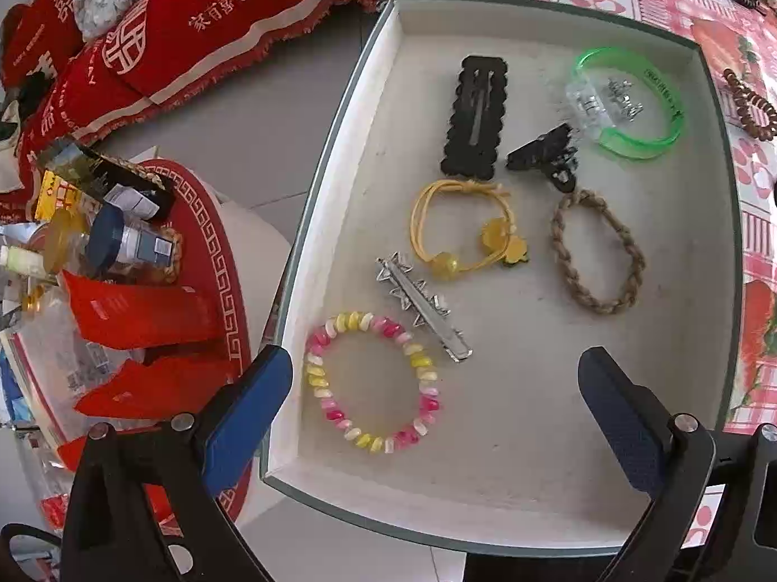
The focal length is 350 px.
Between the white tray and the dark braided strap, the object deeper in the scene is the dark braided strap.
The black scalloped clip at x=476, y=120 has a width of 3 cm.
